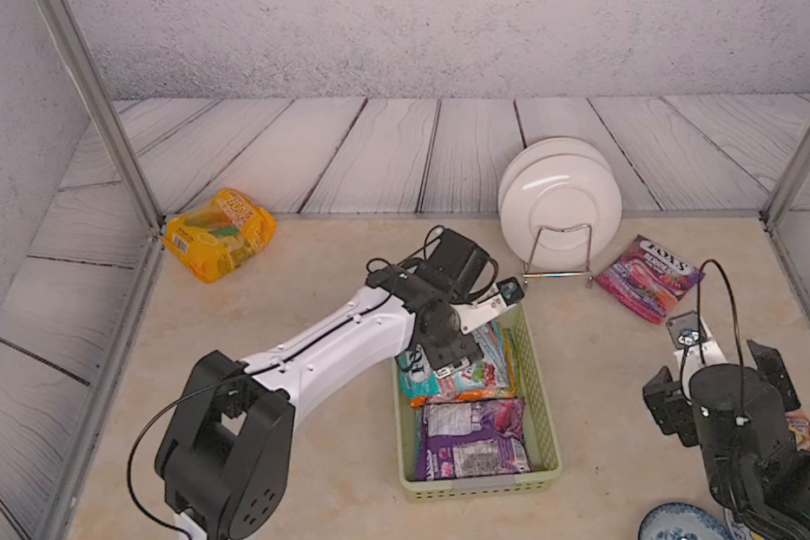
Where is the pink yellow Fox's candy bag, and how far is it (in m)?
(510, 392), 0.947 m
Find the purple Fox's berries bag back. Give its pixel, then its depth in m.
(458, 438), 0.886 m
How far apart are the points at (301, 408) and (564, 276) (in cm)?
69.7
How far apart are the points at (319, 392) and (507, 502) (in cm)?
43.3
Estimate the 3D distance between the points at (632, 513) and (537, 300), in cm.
37.2
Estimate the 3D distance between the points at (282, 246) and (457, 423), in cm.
50.0
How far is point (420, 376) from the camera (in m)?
0.94
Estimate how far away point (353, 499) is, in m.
0.89
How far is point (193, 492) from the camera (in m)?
0.53
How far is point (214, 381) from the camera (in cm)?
51.6
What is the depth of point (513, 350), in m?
1.03
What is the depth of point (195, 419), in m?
0.51
